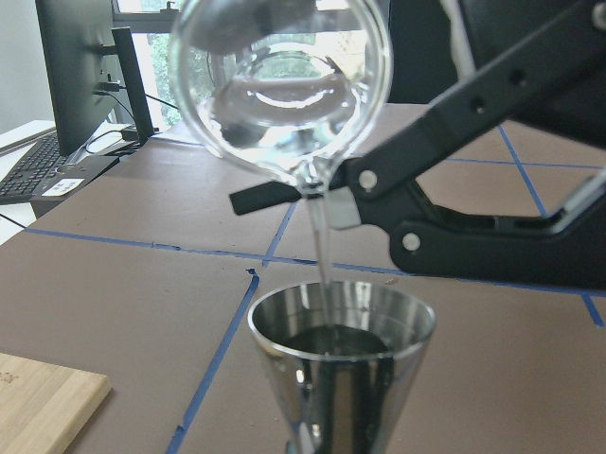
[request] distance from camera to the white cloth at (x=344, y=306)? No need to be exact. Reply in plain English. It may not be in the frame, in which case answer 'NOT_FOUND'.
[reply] NOT_FOUND
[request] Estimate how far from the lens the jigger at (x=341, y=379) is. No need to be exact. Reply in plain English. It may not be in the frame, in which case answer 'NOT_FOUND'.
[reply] The jigger at (x=341, y=379) appears at a camera distance of 13 cm.
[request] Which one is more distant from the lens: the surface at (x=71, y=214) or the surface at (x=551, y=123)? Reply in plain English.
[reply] Comparing the surface at (x=551, y=123) and the surface at (x=71, y=214), the more distant object is the surface at (x=71, y=214).
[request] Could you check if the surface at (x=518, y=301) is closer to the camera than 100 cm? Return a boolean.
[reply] True
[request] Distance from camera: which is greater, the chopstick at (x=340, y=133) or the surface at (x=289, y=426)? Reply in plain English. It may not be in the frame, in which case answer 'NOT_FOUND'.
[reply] NOT_FOUND
